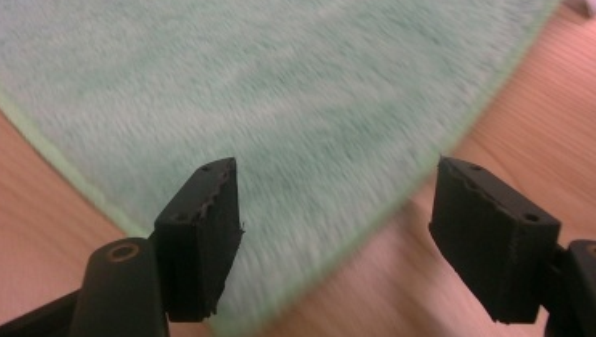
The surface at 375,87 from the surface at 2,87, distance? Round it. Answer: ~15 centimetres
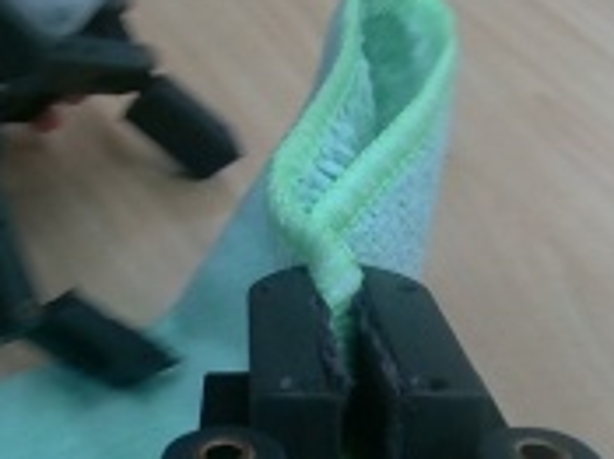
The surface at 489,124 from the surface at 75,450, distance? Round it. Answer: ~20 centimetres
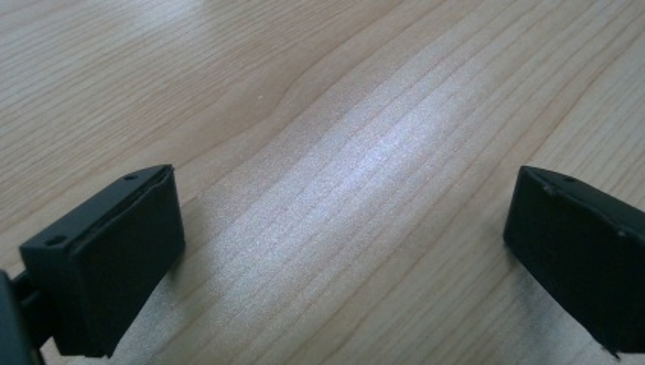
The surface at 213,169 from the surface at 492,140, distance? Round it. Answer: ~9 centimetres
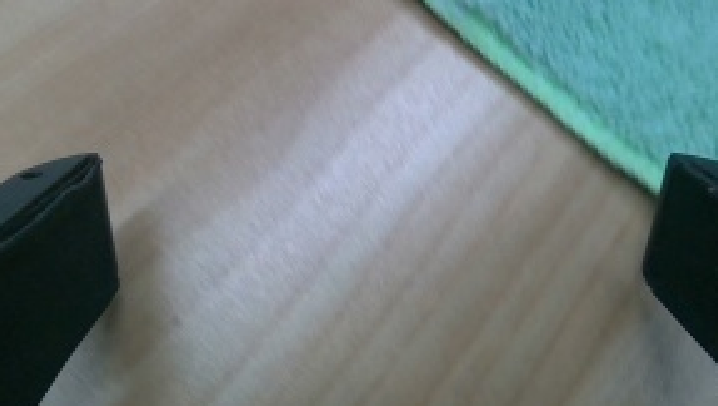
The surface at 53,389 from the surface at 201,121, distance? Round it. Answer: ~5 centimetres
